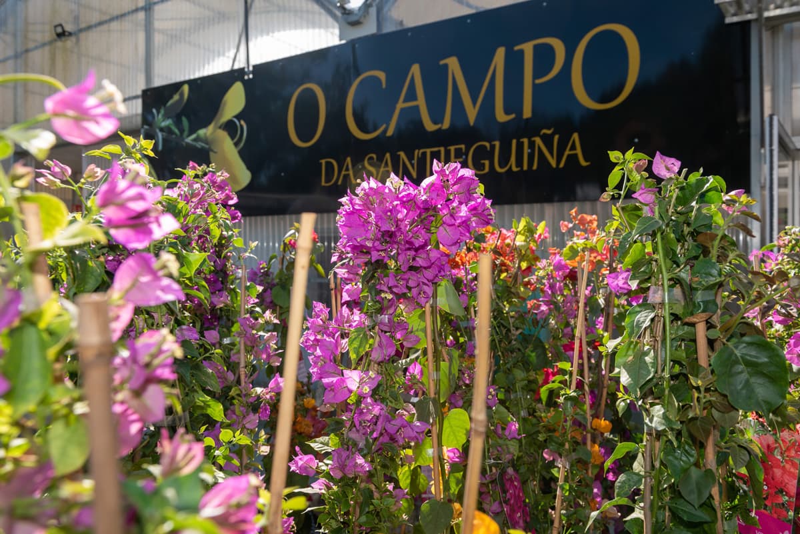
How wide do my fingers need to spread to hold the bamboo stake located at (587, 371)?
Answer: 0.01 m
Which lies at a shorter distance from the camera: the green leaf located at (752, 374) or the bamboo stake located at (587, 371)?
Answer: the green leaf
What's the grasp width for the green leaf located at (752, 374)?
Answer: 0.10 m
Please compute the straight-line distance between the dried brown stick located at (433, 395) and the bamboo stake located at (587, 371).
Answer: 0.48 m
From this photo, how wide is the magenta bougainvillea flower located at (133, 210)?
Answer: 0.06 m
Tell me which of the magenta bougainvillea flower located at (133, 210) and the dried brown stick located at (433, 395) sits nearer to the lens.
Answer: the magenta bougainvillea flower
